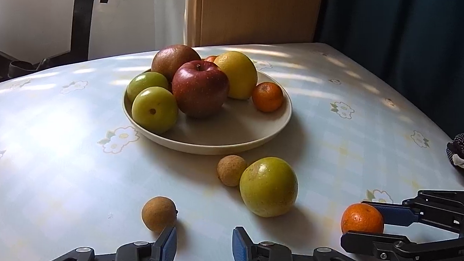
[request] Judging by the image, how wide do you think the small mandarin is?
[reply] 3.9 cm
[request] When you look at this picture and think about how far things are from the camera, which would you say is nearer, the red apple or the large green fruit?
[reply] the large green fruit
